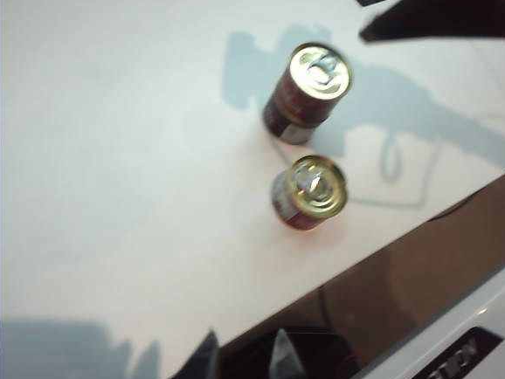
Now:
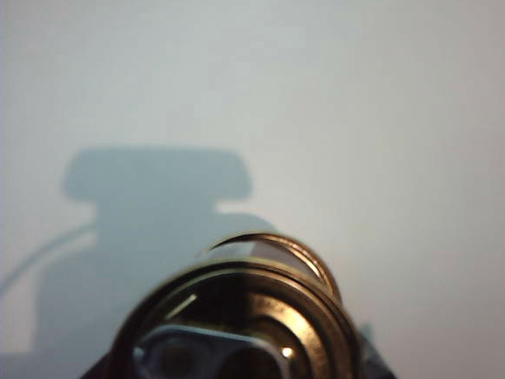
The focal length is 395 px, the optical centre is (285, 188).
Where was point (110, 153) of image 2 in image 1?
[243, 38]
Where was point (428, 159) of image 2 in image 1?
[384, 97]
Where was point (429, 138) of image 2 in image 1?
[385, 89]
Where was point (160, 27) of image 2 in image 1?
[274, 2]
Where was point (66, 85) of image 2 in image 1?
[230, 6]
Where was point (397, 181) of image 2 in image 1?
[368, 100]
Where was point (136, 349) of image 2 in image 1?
on the gripper
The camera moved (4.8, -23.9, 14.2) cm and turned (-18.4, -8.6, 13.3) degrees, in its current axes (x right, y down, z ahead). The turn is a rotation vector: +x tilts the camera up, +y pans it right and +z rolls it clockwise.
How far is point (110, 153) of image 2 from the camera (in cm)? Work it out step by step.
Same point in image 1: (243, 38)
Lens distortion: small
With the camera's turn undone = (243, 38) rotated by (18.4, 8.6, -13.3) degrees = (244, -119)
Disparity in y = -119 - 153 = -272 px
Pixels from centre = -119 - 188 = -307 px
Depth = (focal length · move down - pixels from centre · move ahead) / disparity = (395 · (-23.9) - (-307) · 14.2) / (-272) = (-9440.5 - (-4359.4)) / (-272) = -5081.1 / (-272) = 18.7 cm
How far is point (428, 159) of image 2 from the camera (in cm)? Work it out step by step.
Same point in image 1: (384, 97)
Lens distortion: small
With the camera's turn undone = (384, 97) rotated by (18.4, 8.6, -13.3) degrees = (425, -96)
Disparity in y = -96 - 159 = -255 px
Pixels from centre = -96 - 188 = -284 px
Depth = (focal length · move down - pixels from centre · move ahead) / disparity = (395 · (-23.9) - (-284) · 14.2) / (-255) = (-9440.5 - (-4032.8)) / (-255) = -5407.7 / (-255) = 21.2 cm
